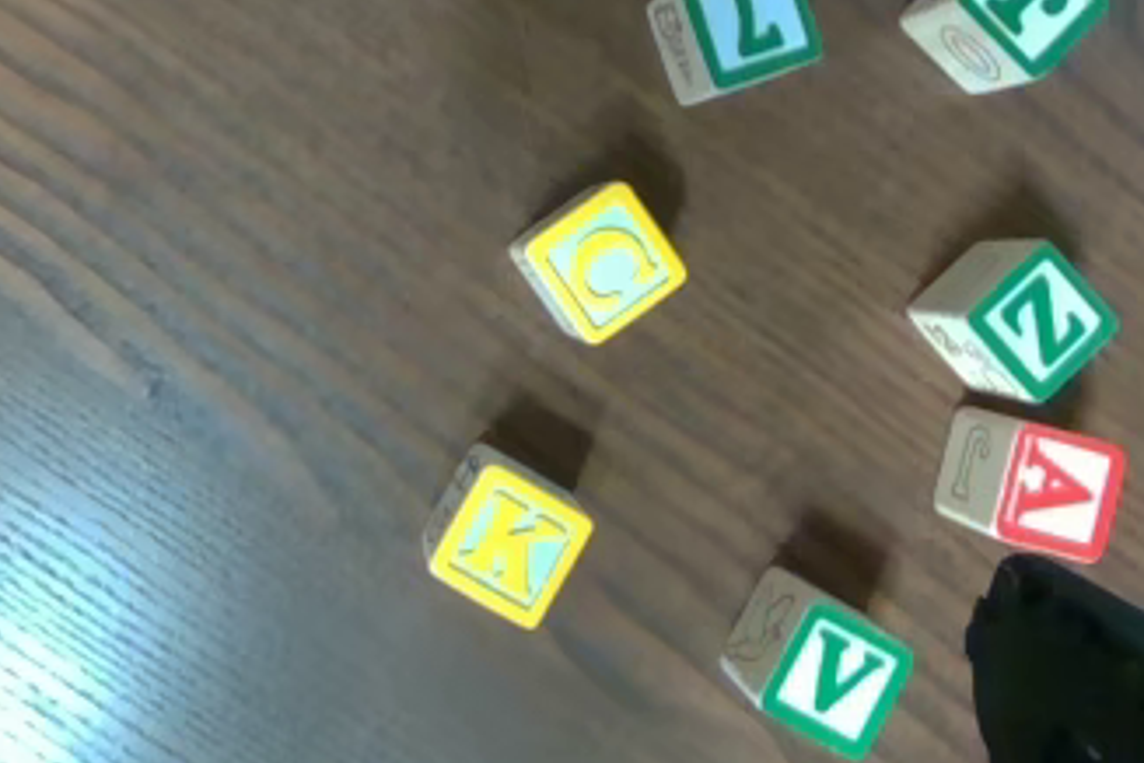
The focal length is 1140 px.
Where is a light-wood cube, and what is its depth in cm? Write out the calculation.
Position in the image: (1012, 313)
Endpoints: (955, 261), (1072, 377)
Apparent size = √((1072 − 955)² + (377 − 261)²) = 165 px
True size ≈ 4.0 cm
Depth = focal length × true size / apparent size = 1140 × 4.0 / 165 = 27.6 cm
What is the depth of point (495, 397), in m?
0.302
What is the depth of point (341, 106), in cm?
30.3
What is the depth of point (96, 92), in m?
0.299
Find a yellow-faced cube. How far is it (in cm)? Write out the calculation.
Position in the image: (599, 260)
Endpoints: (562, 207), (636, 318)
Apparent size = √((636 − 562)² + (318 − 207)²) = 133 px
True size ≈ 3.2 cm
Depth = focal length × true size / apparent size = 1140 × 3.2 / 133 = 27.4 cm
